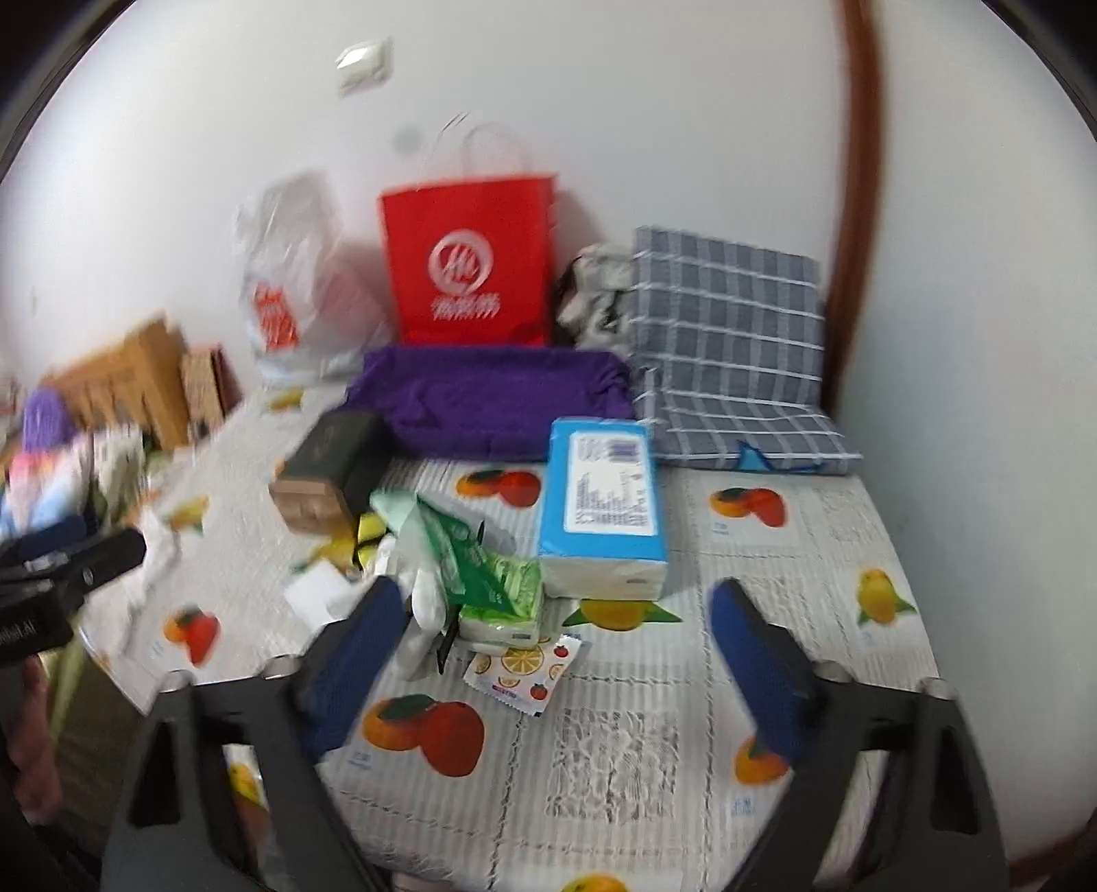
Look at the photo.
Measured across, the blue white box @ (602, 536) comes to 86 mm.
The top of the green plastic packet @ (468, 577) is 52 mm above the work surface.
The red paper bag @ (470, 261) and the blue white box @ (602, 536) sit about 423 mm from each other.
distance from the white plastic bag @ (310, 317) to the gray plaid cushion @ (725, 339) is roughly 556 mm
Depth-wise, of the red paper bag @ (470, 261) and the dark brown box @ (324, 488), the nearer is the dark brown box.
